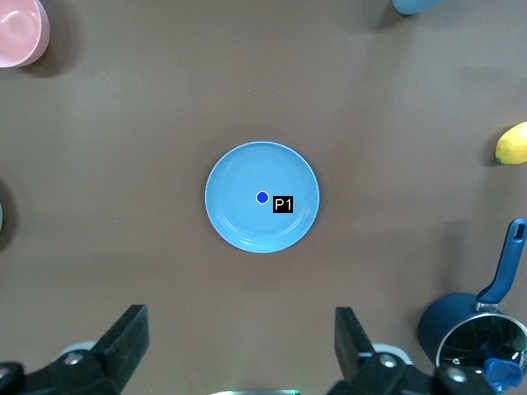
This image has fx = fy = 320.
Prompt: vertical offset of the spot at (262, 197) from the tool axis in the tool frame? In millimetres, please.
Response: 13 millimetres up

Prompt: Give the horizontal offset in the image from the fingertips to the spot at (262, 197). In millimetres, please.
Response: 9 millimetres right

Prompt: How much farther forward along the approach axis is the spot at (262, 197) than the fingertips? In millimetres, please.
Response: 419 millimetres

